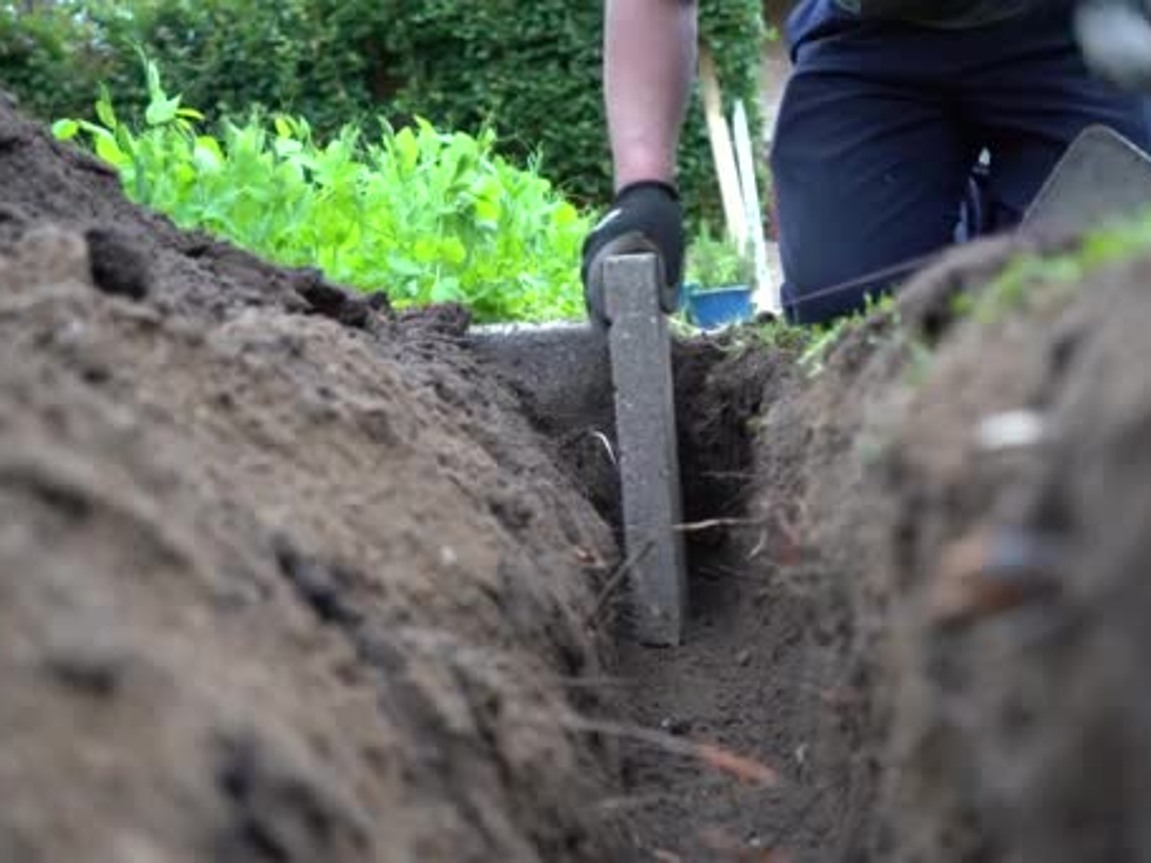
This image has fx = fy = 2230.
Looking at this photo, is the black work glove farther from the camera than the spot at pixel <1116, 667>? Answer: yes
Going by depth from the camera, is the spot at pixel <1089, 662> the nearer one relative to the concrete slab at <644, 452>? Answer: yes
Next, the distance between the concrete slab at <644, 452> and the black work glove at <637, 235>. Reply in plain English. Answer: The concrete slab at <644, 452> and the black work glove at <637, 235> sit about 0.19 metres from each other.
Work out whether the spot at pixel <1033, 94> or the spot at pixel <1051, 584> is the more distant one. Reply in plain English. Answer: Of the spot at pixel <1033, 94> and the spot at pixel <1051, 584>, the camera is farther from the spot at pixel <1033, 94>.
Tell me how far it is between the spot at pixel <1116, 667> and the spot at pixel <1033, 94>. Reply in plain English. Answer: Straight-line distance, the spot at pixel <1116, 667> to the spot at pixel <1033, 94>: 1.13 metres.
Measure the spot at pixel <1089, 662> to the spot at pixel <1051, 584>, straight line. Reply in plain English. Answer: Measured point to point, the spot at pixel <1089, 662> and the spot at pixel <1051, 584> are 0.04 metres apart.
